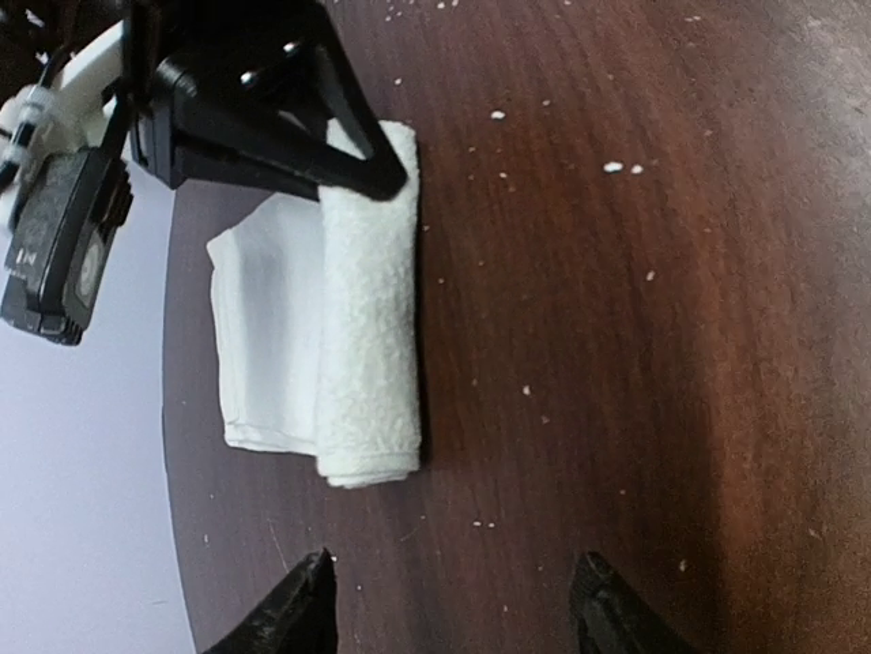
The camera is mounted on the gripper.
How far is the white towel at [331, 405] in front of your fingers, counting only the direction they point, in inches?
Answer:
Looks like 2.0 inches.
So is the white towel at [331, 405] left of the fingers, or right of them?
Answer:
Left!
